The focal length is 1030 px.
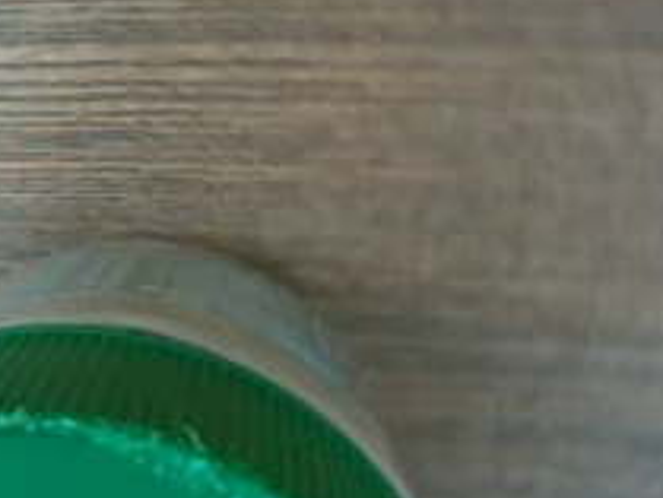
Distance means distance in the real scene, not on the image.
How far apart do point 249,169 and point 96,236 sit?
0.023 m

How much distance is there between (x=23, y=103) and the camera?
14.1 centimetres

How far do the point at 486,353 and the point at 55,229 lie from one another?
0.205 ft

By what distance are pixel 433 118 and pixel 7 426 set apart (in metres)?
0.094

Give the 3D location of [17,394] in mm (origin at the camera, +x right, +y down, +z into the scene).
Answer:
(-21, 10, 66)

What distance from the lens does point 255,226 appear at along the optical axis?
0.479ft

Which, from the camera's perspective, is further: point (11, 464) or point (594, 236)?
point (594, 236)

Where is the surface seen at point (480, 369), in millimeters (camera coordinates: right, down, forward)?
(19, 17, 151)

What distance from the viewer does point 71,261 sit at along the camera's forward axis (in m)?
0.131

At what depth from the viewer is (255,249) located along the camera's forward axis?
0.147 meters

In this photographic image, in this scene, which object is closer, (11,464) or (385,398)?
(11,464)

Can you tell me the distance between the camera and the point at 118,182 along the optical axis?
14.4cm

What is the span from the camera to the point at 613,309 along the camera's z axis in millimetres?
151

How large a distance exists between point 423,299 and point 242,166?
3.1 cm

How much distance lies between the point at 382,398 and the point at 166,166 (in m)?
0.045

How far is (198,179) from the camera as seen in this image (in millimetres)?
145

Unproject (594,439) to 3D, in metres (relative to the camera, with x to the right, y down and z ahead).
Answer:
(0.035, 0.026, 0.154)

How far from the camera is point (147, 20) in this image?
0.141 m

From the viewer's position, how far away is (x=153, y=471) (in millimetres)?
63
